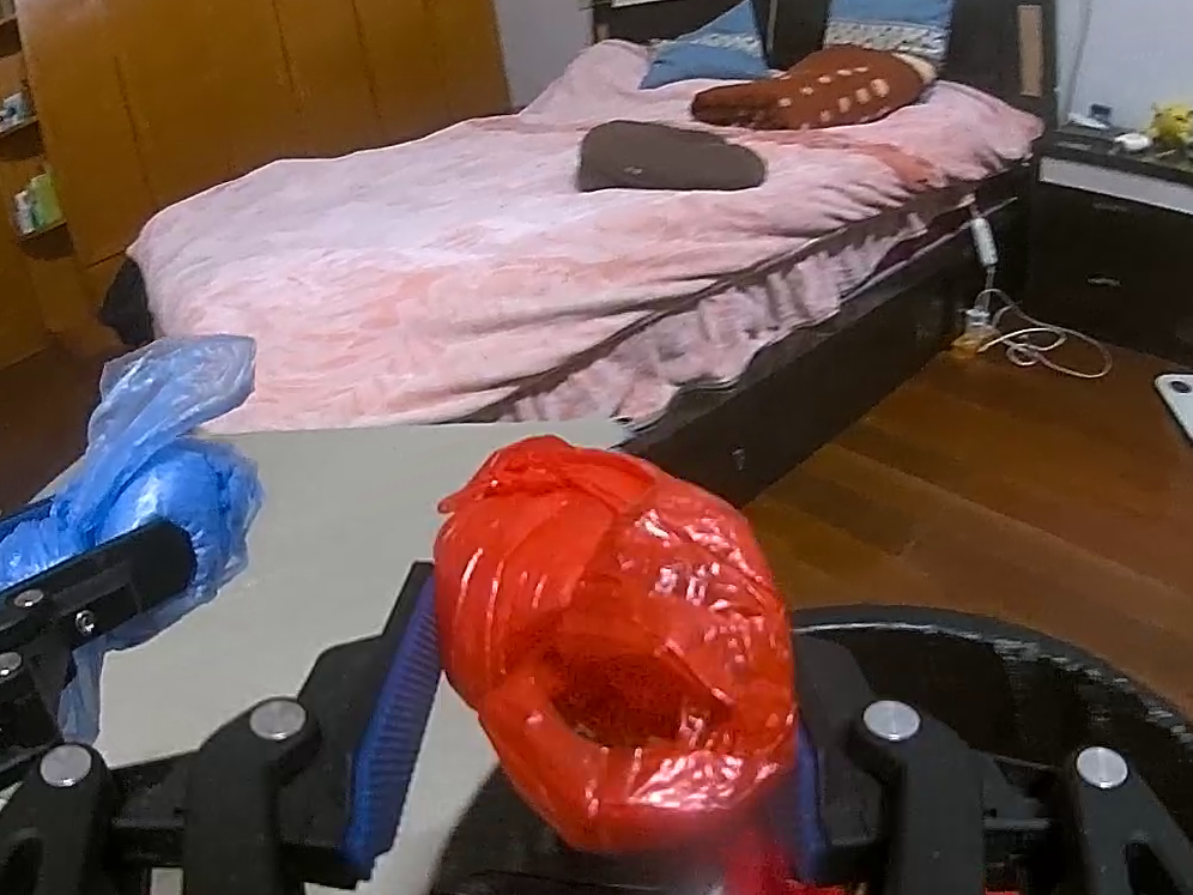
(1) Give me the depth of the nightstand. No need to be exact. Tell me briefly.
Solution: Maybe 1313 millimetres.
(2) Give me the depth of the pink cover at (x=419, y=279). No need to be exact. Tell me briefly.
Solution: Maybe 889 millimetres.
(3) Give me the depth of the red plastic bag. No need to be exact. Tell me briefly.
Solution: Maybe 91 millimetres.
(4) In this image, is the red plastic bag narrower than 100 millimetres? (yes/no)
Solution: yes
